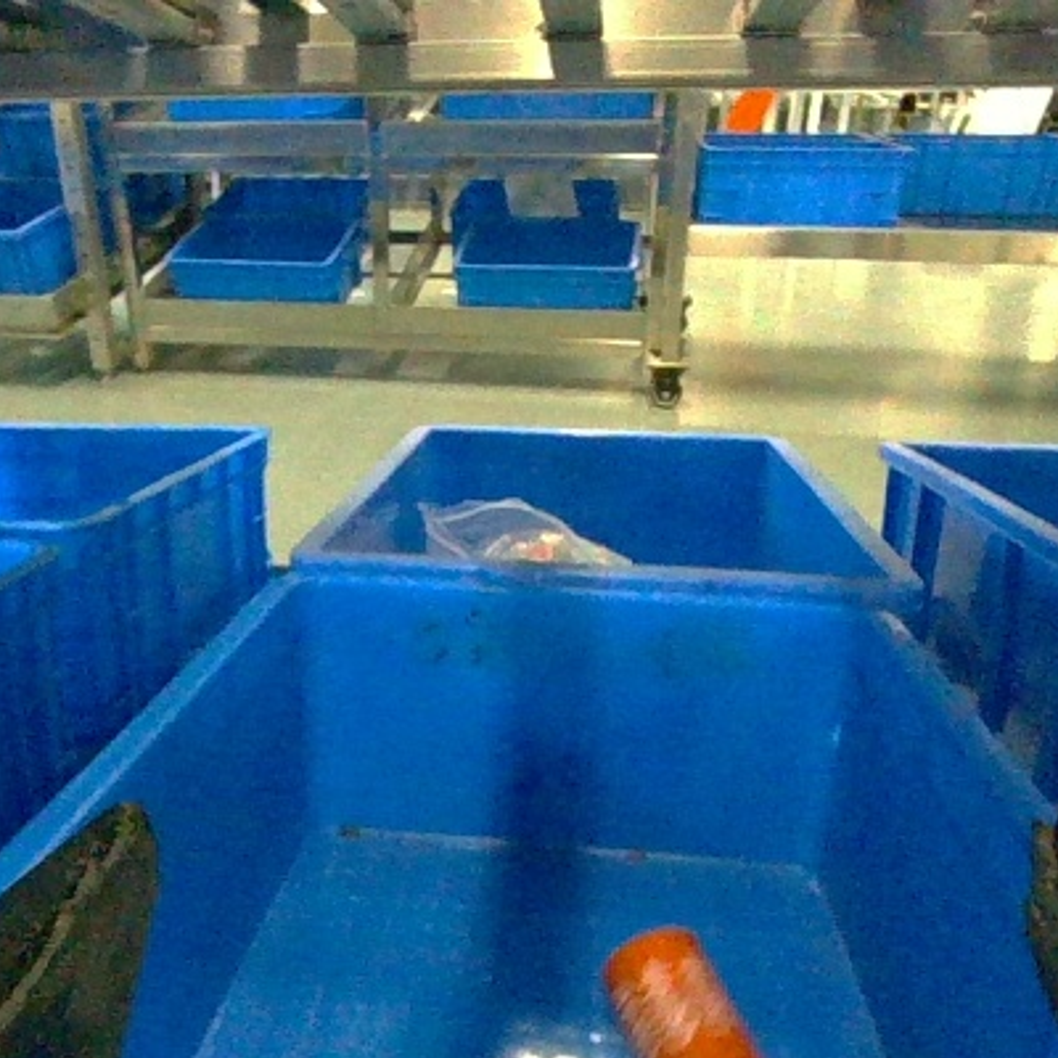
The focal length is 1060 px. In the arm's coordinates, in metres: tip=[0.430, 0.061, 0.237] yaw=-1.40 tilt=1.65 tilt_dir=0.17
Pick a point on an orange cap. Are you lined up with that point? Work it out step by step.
Orange cap: pixel (691, 1038)
Spot straight below the gripper: below the picture
Gap right in the picture ≈ 0.090 m
Gap up in the picture ≈ 0.235 m
Picture right, in the arm's axes = (cos(yaw), sin(yaw)) = (cos(-1.40), sin(-1.40)) = (0.170, -0.985)
Picture up, in the arm's axes = (-sin(yaw), cos(yaw)) = (0.985, 0.170)
Move = gap right * picture right + gap up * picture up = 0.090 * (0.170, -0.985) + 0.235 * (0.985, 0.170) = (0.247, -0.049) m
Goal = tip + move = (0.430, 0.061) + (0.247, -0.049) = (0.677, 0.012) m
Length of the move = sqrt(0.247^2 + (-0.049)^2) = 0.252 m
Lined up (within 0.02 m)? 0.252 >= 0.02, so no
